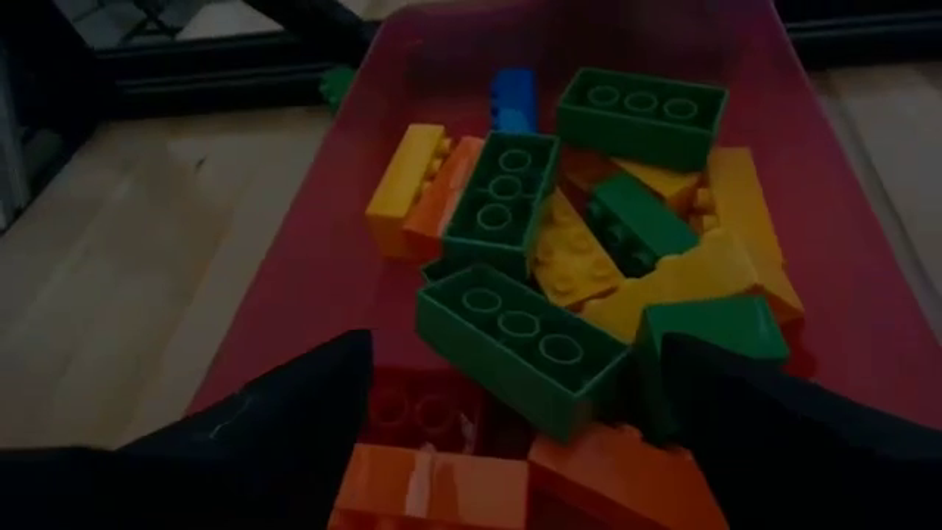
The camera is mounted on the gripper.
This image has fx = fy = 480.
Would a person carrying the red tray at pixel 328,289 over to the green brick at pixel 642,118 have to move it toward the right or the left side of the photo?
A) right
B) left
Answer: A)
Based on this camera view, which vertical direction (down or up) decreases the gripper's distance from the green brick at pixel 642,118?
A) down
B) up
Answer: B)
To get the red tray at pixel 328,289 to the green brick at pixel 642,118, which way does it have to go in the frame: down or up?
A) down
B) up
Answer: B)
